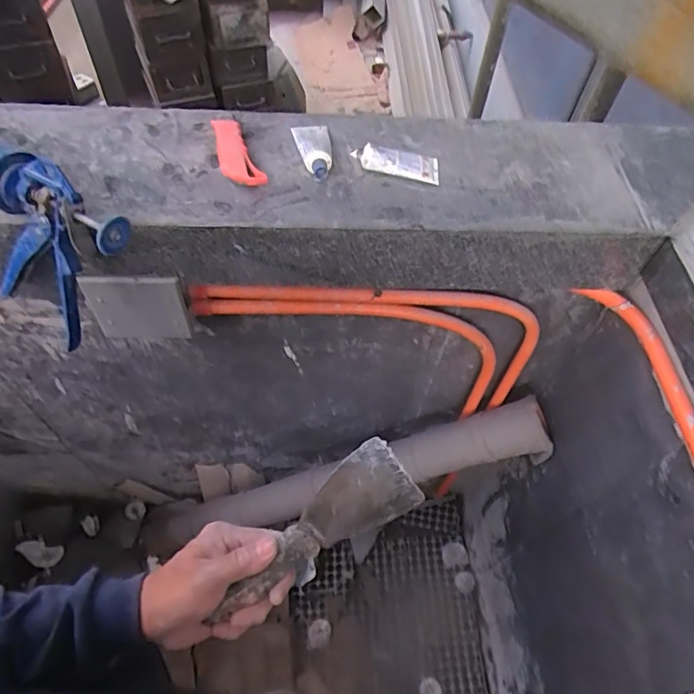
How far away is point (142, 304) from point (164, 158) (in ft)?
0.60

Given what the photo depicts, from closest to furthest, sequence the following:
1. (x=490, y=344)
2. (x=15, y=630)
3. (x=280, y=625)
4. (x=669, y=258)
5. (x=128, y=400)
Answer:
1. (x=15, y=630)
2. (x=669, y=258)
3. (x=490, y=344)
4. (x=128, y=400)
5. (x=280, y=625)

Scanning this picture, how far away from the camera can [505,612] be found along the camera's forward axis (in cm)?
125.6

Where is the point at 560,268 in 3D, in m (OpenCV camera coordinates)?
(0.266, -0.098, 0.649)

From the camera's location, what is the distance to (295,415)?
43.30 inches

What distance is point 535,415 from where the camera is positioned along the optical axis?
947 mm

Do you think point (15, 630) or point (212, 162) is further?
point (212, 162)

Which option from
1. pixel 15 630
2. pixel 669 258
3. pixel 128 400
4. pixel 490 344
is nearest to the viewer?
pixel 15 630

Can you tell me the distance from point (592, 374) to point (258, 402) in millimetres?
602

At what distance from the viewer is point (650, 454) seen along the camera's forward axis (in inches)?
26.39

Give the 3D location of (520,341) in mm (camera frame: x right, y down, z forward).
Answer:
(287, -8, 857)

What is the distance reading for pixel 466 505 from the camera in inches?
60.12

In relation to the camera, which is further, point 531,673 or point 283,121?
point 531,673

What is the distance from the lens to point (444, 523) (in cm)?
153.3

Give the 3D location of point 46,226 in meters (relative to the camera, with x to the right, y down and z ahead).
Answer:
(-0.299, -0.120, 0.517)

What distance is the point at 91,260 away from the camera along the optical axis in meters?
0.59

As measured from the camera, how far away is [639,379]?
0.69 meters

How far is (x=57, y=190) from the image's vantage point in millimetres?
502

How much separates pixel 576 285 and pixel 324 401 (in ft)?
1.89

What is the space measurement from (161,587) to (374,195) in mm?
458

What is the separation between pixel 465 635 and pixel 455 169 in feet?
4.08

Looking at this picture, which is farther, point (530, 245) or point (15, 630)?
point (530, 245)

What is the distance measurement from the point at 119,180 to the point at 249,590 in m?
0.46
